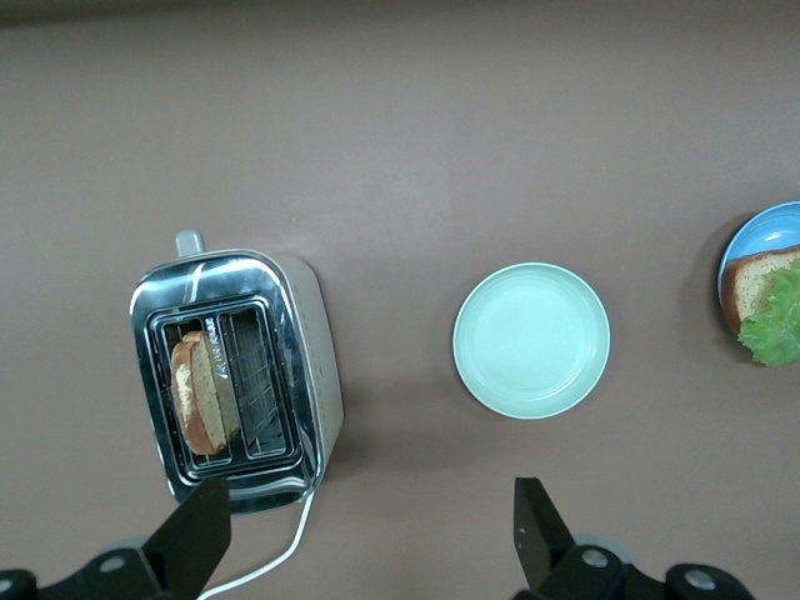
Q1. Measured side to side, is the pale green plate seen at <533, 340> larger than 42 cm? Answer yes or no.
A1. no

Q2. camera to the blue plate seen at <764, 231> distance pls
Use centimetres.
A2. Roughly 61.0 cm from the viewpoint.

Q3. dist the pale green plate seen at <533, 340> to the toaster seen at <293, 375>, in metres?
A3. Approximately 0.321 m.

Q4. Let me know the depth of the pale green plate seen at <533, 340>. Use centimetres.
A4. Depth: 62.2 cm.

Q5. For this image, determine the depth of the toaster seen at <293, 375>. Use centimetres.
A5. It's roughly 44.8 cm from the lens.

